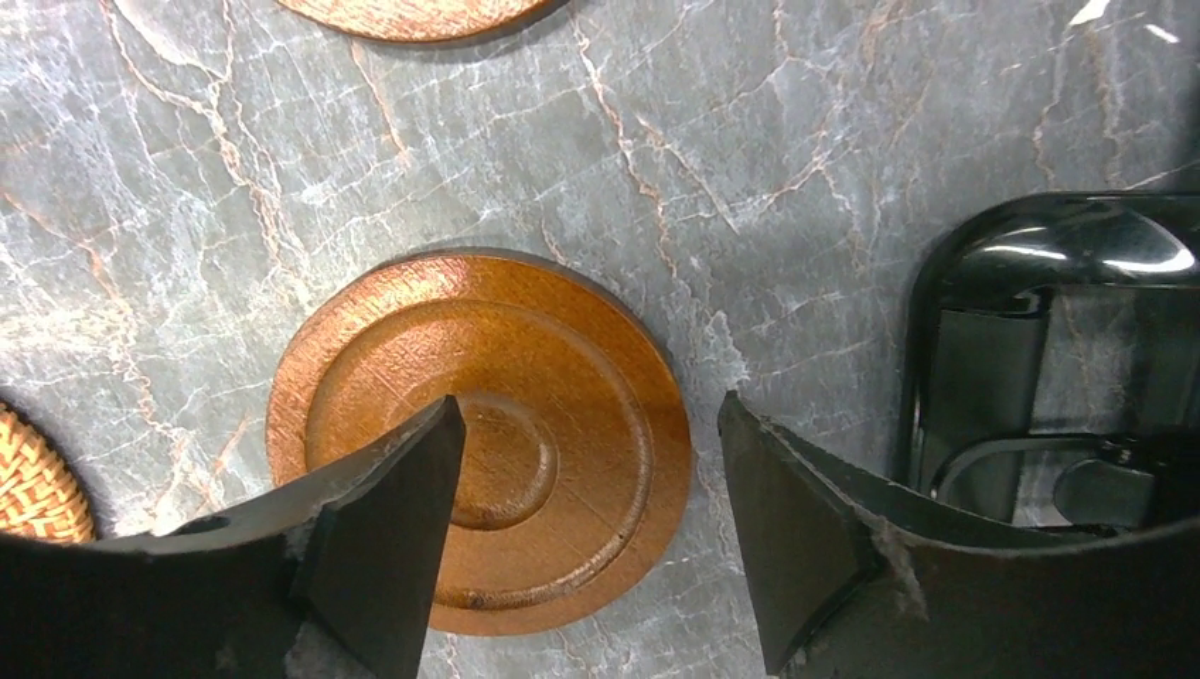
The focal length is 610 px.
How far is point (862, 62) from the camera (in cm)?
13.7
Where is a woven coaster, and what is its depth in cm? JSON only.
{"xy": [43, 502], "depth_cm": 16.6}
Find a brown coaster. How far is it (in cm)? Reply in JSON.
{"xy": [486, 326], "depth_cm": 14.9}
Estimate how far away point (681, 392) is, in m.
0.16
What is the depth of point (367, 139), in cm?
14.3
